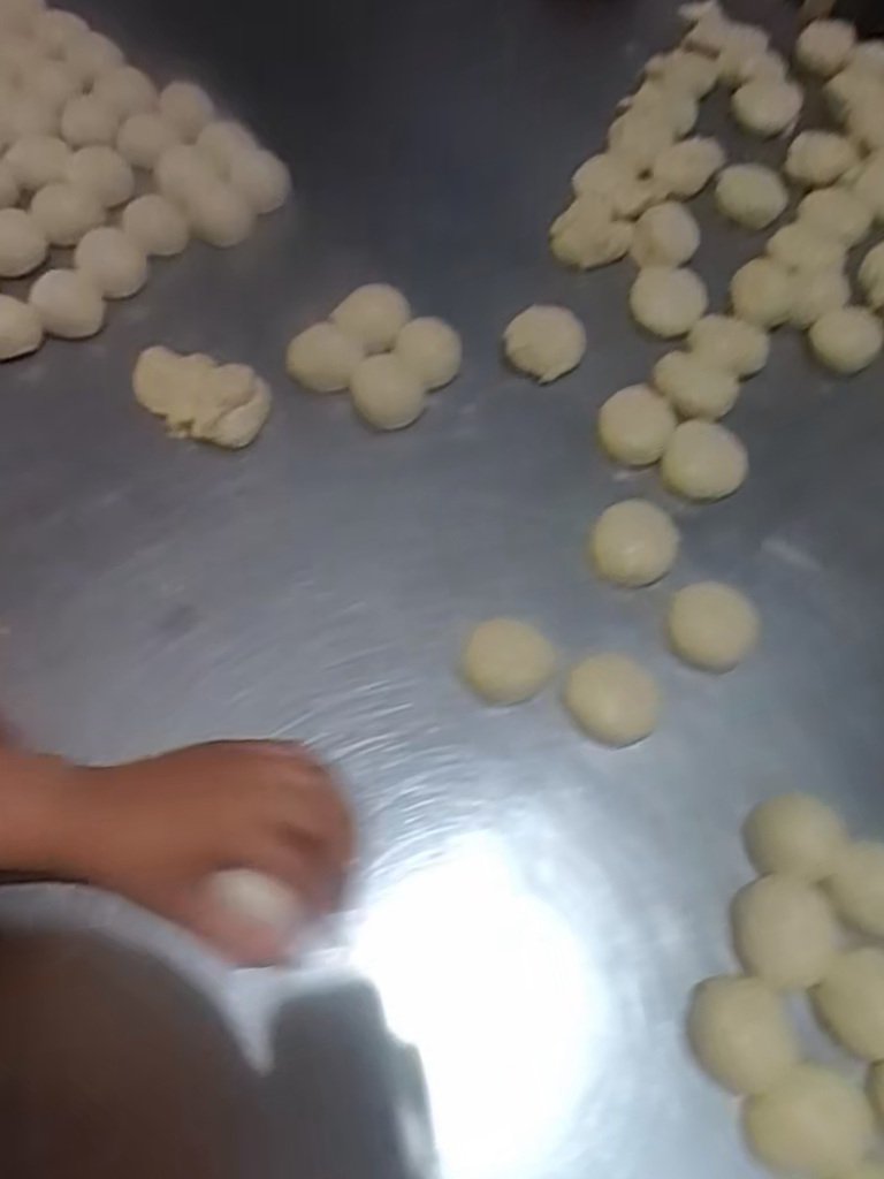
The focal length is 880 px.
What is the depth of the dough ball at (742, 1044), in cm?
39.3
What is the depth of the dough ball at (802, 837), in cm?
44.2
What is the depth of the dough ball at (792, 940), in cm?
42.1
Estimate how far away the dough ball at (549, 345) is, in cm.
58.1
